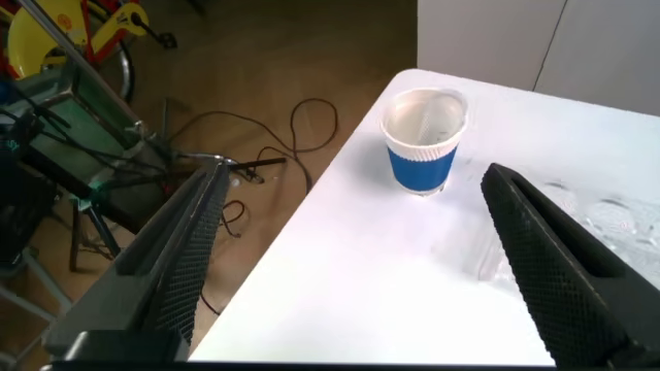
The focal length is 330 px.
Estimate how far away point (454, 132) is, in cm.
29.8
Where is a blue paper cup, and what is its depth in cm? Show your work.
Location: (425, 116)
Edges: (401, 185), (435, 88)
Span in the image = √((435 − 401)² + (185 − 88)²) = 103 px
Actual span ≈ 10.3 cm
Distance from the camera = focal length × actual span / span in the image = 330 × 10.3 / 103 = 33.0 cm
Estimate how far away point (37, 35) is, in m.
1.592
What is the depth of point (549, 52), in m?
1.012
